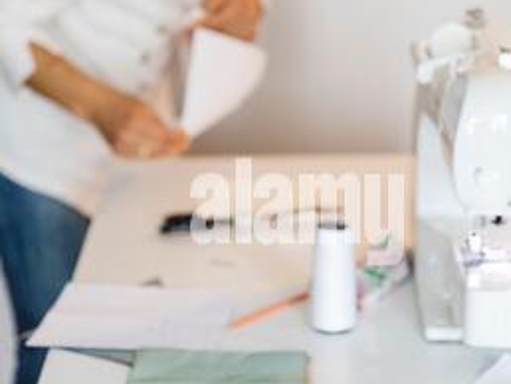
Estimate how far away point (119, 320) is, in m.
1.854
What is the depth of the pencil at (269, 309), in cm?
189.8
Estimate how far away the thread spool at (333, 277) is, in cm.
180.2
